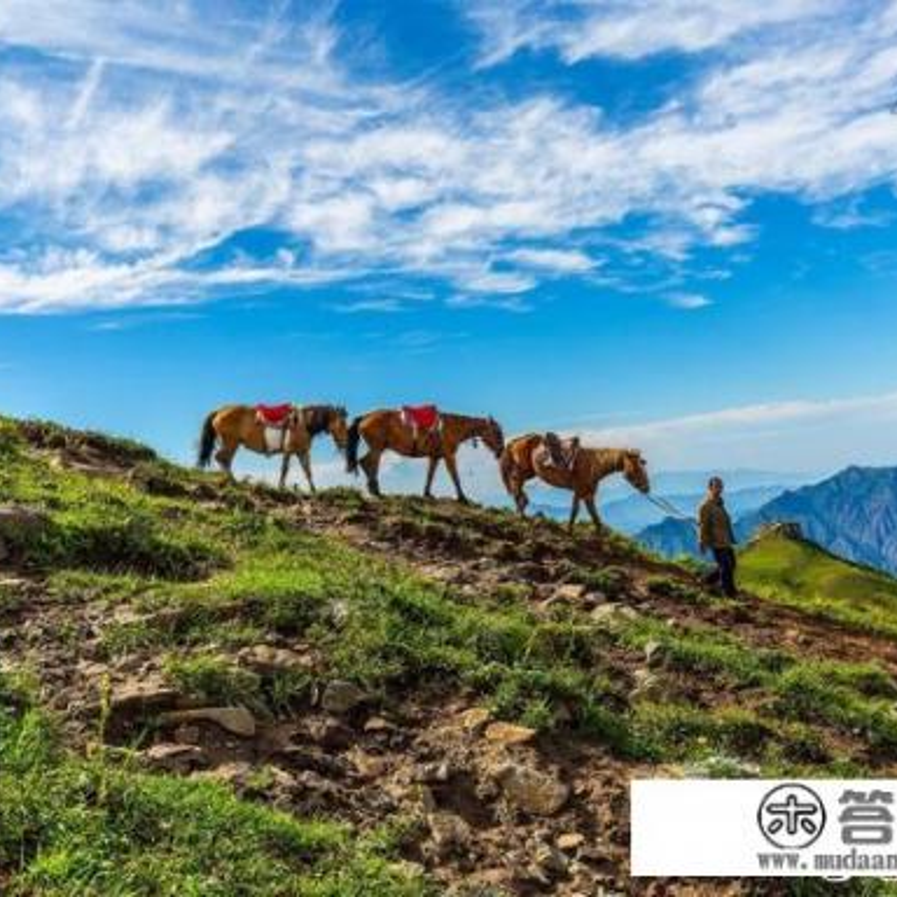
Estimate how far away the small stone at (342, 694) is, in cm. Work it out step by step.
Opposite edges: (320, 697), (364, 697)
Real span ≈ 35.3 cm
Apparent span = 364 − 320 = 44 px
Focal length ≈ 1040 px
Distance from the camera = focal length × real span ÷ apparent span = 1040 × 35.3 ÷ 44 = 834.4 cm
